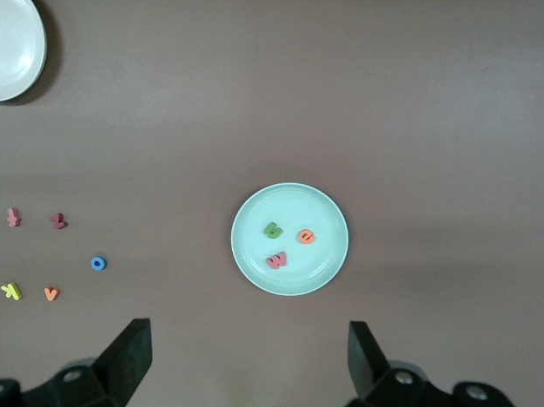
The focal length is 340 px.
Of the spot at pixel <397, 390> and the spot at pixel <225, 339>, the camera is closer to the spot at pixel <397, 390>.
Measured from the camera, the spot at pixel <510, 268> is 57.8 centimetres away.
The distance from the camera to the spot at pixel <19, 172> comes out to 59.7 centimetres.
Measured point to point, the spot at pixel <397, 390> and the spot at pixel <351, 55> are 53.4 centimetres apart.
From the viewpoint of this photo, the spot at pixel <351, 55> is 53.4 centimetres away.
